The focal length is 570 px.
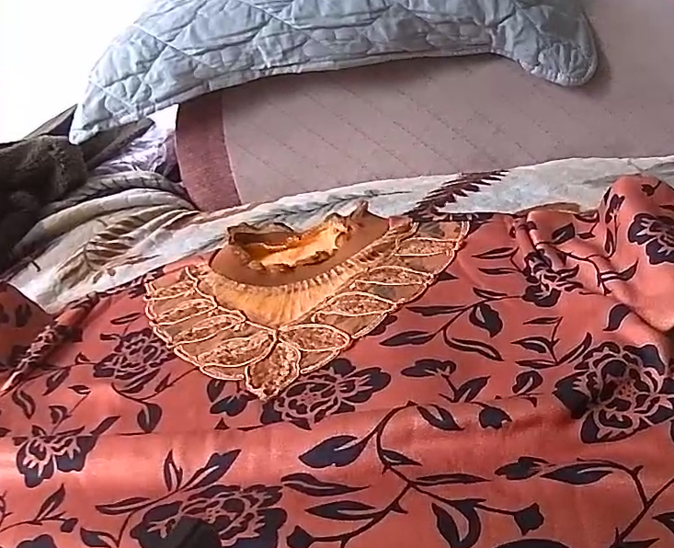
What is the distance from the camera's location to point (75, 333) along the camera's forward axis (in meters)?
0.472

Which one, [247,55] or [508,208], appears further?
[247,55]

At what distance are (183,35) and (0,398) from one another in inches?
18.03

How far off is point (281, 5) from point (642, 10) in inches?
17.70

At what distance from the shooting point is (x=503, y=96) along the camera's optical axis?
0.624m

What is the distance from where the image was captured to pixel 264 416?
314 mm

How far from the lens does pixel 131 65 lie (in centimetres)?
65.5

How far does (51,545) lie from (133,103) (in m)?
0.566

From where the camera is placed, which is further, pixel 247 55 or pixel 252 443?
pixel 247 55

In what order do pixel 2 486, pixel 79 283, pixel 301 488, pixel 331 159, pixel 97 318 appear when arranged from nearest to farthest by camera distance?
1. pixel 301 488
2. pixel 2 486
3. pixel 97 318
4. pixel 79 283
5. pixel 331 159

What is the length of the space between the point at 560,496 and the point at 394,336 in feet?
0.552

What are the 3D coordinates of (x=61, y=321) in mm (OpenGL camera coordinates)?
(-252, -34, -472)

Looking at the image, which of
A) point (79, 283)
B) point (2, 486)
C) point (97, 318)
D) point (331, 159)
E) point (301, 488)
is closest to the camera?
point (301, 488)

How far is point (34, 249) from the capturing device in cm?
69.7

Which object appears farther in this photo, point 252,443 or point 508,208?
point 508,208

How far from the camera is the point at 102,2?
95.1cm

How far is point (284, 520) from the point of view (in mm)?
221

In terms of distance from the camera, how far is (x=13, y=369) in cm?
42.9

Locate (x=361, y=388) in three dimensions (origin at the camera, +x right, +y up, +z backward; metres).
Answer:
(0.013, -0.062, -0.307)

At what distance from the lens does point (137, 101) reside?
66.9 centimetres

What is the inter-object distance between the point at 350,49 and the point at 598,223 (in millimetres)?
340

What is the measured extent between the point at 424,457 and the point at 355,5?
0.506m

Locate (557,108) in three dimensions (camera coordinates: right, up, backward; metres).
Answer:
(0.249, 0.201, -0.614)
